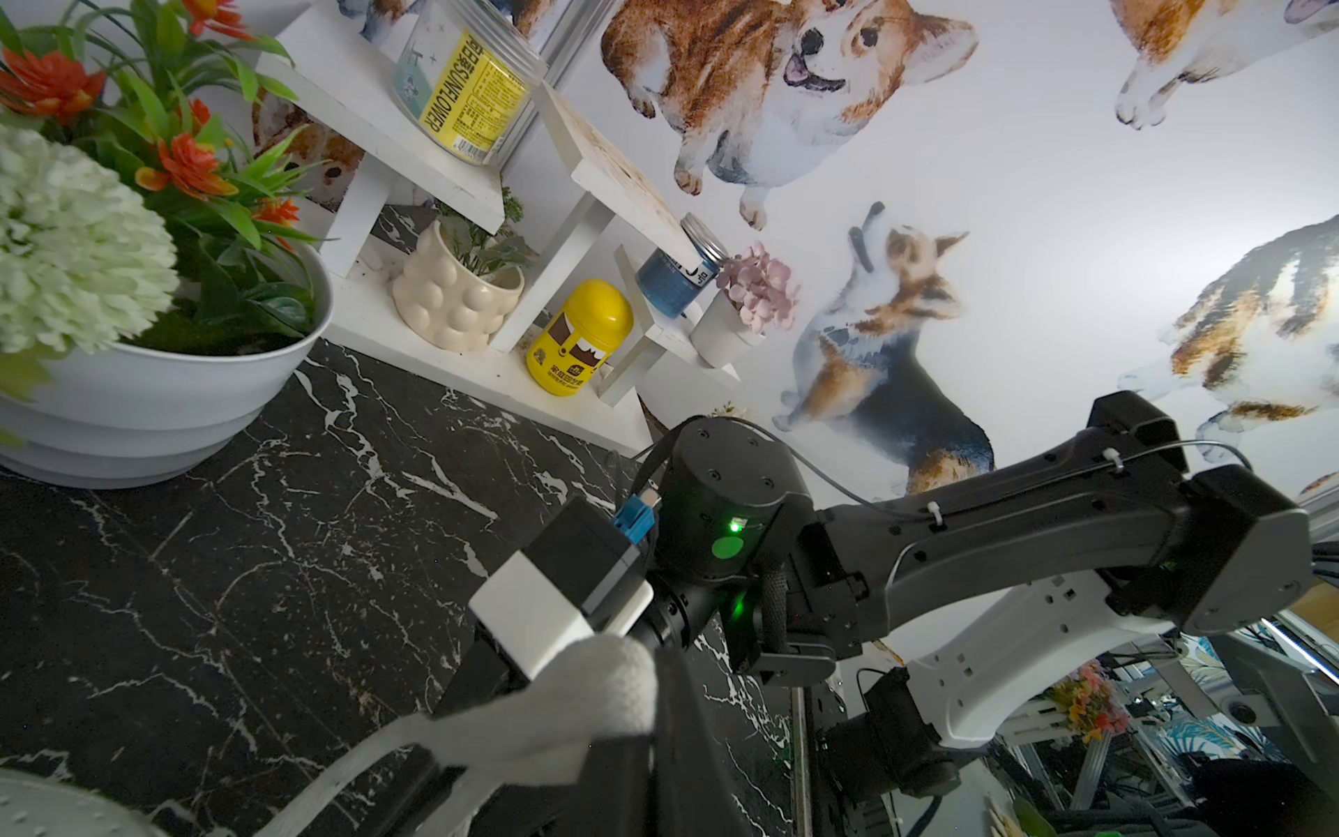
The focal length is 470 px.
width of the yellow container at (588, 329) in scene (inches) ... 2.6
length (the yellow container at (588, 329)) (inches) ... 5.1
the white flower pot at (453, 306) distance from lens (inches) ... 16.4
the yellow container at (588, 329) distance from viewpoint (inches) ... 19.1
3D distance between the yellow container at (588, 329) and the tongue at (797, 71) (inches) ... 16.3
